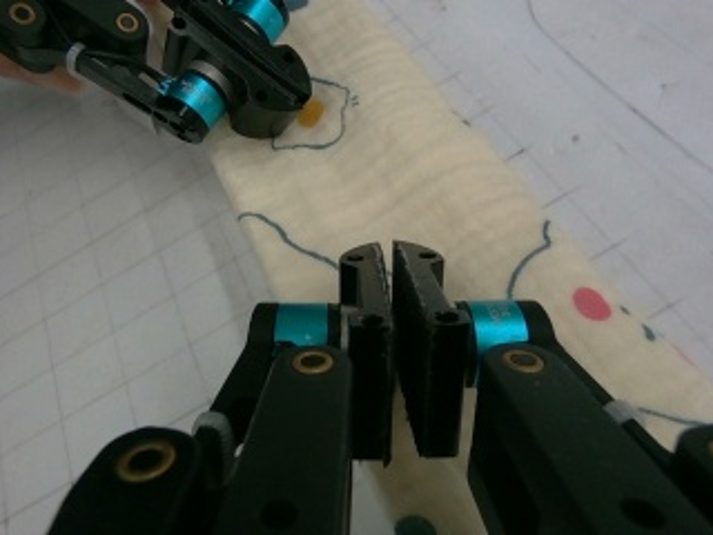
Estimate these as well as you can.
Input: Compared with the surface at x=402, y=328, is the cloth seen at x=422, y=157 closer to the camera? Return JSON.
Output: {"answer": false}
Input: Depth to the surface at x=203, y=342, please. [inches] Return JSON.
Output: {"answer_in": 5.8}
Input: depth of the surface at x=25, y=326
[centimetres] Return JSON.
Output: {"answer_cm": 16.8}
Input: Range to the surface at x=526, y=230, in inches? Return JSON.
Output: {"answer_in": 4.0}
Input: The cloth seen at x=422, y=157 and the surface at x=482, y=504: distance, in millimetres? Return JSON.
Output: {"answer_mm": 80}
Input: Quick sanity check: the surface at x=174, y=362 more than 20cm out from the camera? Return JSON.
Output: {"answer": false}
